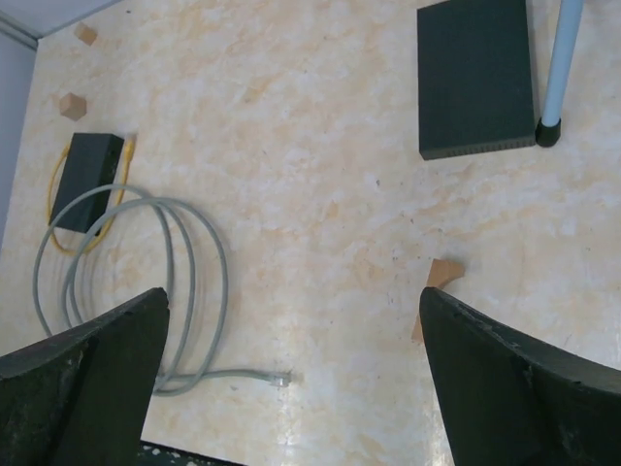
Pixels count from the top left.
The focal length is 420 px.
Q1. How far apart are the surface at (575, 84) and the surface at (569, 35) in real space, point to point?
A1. approximately 11.1cm

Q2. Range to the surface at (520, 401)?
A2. approximately 8.1cm

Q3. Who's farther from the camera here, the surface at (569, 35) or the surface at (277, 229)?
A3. the surface at (277, 229)

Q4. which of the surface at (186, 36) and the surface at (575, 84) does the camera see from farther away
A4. the surface at (186, 36)

